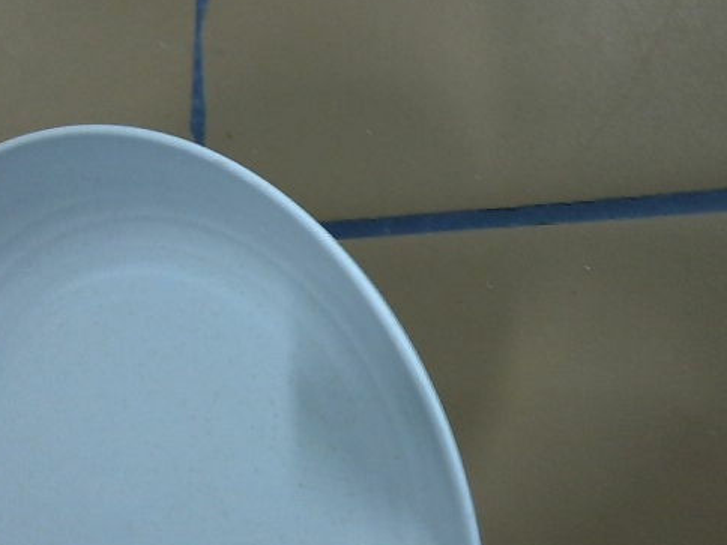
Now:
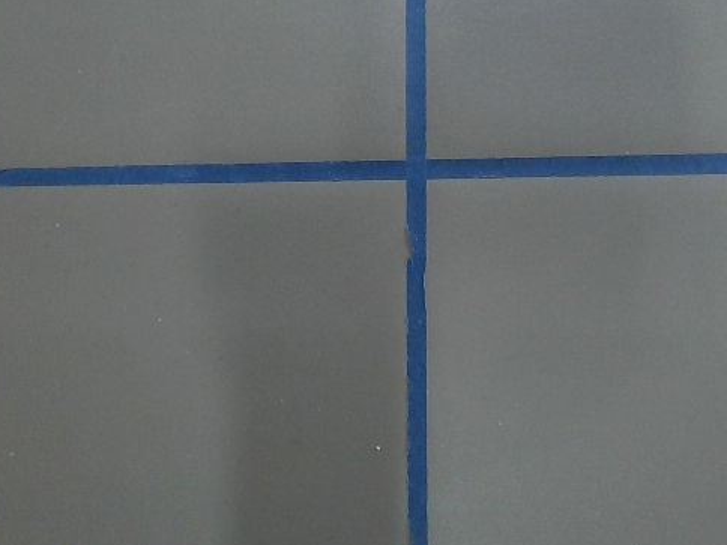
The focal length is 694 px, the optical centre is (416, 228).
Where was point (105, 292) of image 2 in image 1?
[663, 345]
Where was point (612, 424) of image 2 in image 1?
out of view
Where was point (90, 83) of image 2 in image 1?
[623, 103]
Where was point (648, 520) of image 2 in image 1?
out of view
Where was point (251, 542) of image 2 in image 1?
out of view
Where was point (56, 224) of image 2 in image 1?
[591, 266]
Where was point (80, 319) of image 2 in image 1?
[632, 379]
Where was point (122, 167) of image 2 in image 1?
[671, 195]
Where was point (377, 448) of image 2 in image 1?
out of view
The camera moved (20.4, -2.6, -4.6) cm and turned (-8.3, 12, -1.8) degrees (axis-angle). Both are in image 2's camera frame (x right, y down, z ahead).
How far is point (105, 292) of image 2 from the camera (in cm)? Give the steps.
In image 1: (663, 345)
Lens distortion: small
Without the rotation = (663, 345) rotated by (8.3, -12, 1.8) degrees = (504, 245)
Parallax in x = 504 − 105 = 399 px
Pixels from centre = 504 − 416 = 88 px
Depth = (focal length × move right − pixels from centre × move ahead) ÷ parallax = (694 × 20.4 − 88 × (-4.6)) ÷ 399 = (14157.6 − (-404.8)) ÷ 399 = 14562.4 ÷ 399 = 36.5 cm
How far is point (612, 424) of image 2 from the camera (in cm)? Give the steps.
In image 1: out of view, so can't triangulate
Estimated depth ≈ 34.5 cm
